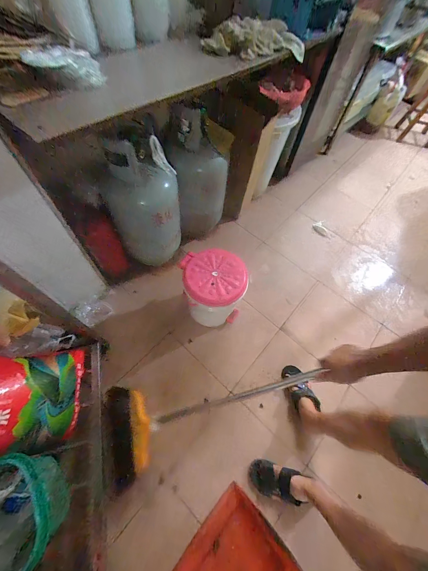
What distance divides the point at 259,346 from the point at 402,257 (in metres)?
1.174

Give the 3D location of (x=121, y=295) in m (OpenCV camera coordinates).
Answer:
(-0.487, 0.053, 1.206)

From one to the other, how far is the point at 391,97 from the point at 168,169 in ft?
7.434

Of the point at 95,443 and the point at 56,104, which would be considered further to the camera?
the point at 95,443

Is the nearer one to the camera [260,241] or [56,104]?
[56,104]

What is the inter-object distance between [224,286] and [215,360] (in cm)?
40.8

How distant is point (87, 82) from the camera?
2.072 feet

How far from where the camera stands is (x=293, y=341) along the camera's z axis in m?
1.157

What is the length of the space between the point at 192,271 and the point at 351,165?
2.055 metres

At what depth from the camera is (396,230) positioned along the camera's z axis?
5.363 ft

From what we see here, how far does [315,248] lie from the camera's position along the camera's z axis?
1441mm

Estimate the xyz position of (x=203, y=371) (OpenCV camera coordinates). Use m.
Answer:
(-0.051, 0.408, 1.082)

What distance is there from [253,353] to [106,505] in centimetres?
78.0

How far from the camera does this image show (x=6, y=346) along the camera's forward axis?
70.0 centimetres

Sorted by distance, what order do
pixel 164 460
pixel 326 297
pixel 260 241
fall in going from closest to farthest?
pixel 164 460, pixel 326 297, pixel 260 241

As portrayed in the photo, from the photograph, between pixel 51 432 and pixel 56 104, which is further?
pixel 51 432

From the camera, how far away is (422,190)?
1744mm

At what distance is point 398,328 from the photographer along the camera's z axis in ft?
4.156

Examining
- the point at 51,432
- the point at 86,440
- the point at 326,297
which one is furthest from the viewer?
the point at 326,297

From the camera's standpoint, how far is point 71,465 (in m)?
0.758

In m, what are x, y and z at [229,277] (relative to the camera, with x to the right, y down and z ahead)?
(0.063, -0.031, 0.947)

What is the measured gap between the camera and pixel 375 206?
1720 mm

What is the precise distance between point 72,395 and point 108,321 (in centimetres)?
37.2
